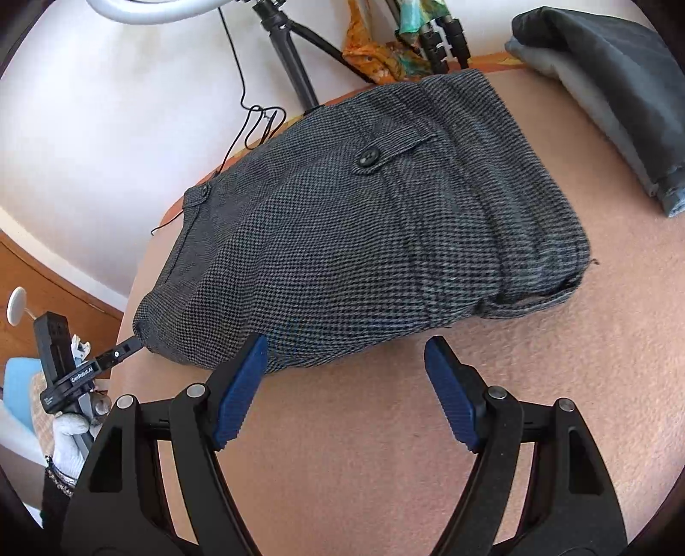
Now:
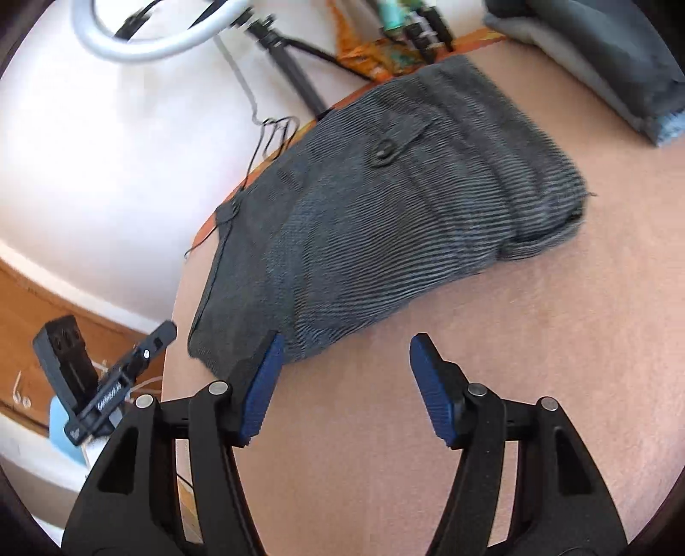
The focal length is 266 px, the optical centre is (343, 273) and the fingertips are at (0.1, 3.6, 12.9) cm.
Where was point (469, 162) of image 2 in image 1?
[459, 194]
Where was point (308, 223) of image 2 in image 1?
[269, 224]
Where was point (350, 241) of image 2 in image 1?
[308, 255]
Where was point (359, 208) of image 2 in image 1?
[326, 221]
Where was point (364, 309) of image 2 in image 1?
[313, 344]
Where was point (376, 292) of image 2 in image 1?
[327, 329]
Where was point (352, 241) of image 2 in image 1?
[310, 257]
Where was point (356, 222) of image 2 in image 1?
[320, 236]
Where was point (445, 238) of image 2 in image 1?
[417, 285]
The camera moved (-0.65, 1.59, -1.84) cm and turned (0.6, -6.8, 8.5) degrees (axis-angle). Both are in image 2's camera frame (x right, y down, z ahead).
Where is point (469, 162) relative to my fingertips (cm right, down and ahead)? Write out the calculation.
In image 1: (459, 194)
Lens distortion: too large to triangulate
Depth by eye ≈ 11.6 cm
Right of the camera ≈ 6.4 cm
Down from the camera ≈ -5.7 cm
From the fingertips = (right, down, depth) − fingertips = (6.4, -5.7, 11.6) − (0.1, 3.6, 12.9) = (6.3, -9.3, -1.3) cm
Between the fingers? no
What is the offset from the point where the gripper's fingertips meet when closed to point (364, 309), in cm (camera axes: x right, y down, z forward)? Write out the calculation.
In image 1: (313, 344)
Lens distortion: small
Without the rotation = (313, 344) rotated by (-0.6, 6.8, -8.5) degrees = (356, 348)
Disparity in y = 348 − 309 = 39 px
Pixels from centre = 348 − 273 = 75 px
Depth = (focal length × move down − pixels from centre × move ahead) / disparity = (266 × 1.59 − 75 × (-1.84)) / 39 = (422.94 − (-138)) / 39 = 560.94 / 39 = 14.4 cm
Right of the camera = (x − centre x) × depth / focal length = (364 − 343) × 14.4 / 266 = 1.1 cm
Down from the camera = (y − centre y) × depth / focal length = (309 − 273) × 14.4 / 266 = 1.9 cm
From the fingertips = (right, down, depth) − fingertips = (1.1, 1.9, 14.4) − (0.1, 3.6, 12.9) = (1.0, -1.7, 1.5) cm
Between the fingers? no
